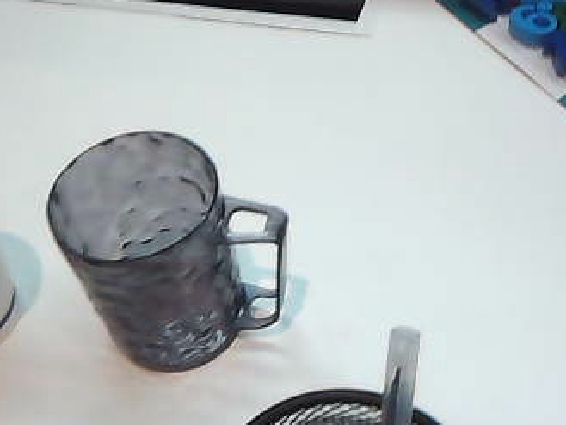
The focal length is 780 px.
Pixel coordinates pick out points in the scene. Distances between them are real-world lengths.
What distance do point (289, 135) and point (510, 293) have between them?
0.166 m

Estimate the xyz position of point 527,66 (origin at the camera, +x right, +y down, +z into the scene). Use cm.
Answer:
(15.3, -9.2, 50.3)

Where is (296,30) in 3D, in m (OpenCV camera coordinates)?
(0.010, -0.129, 0.555)

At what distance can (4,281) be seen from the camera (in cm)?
39.8

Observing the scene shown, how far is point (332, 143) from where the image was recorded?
0.479 meters

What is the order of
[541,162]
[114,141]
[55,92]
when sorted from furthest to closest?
[55,92] > [541,162] > [114,141]

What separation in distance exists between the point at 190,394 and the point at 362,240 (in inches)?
4.94

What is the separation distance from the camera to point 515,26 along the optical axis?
20.31 inches

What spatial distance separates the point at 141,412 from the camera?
1.235 ft

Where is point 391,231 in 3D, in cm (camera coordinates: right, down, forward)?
(5.9, 1.0, 43.2)

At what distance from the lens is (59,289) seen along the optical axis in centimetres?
42.8

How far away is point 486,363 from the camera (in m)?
0.376

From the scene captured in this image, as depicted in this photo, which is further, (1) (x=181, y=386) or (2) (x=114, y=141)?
(1) (x=181, y=386)

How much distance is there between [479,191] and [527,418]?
0.134 m

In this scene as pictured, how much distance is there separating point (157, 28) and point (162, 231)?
221 mm

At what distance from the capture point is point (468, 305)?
39.8 centimetres

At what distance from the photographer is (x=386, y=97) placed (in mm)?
501

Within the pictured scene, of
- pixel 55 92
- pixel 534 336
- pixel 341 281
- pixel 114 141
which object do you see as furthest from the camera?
pixel 55 92

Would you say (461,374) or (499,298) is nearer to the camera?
(461,374)

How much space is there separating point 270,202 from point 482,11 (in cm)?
21.2

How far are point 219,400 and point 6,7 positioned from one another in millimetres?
396

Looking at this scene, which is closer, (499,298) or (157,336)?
(157,336)

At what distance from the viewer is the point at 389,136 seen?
1.568 feet
